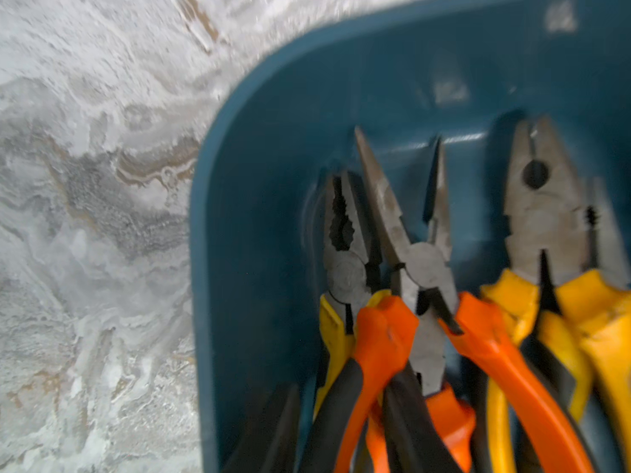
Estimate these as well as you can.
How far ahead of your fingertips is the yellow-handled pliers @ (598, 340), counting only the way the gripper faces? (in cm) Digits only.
1.0

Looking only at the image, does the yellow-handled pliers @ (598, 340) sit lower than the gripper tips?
no

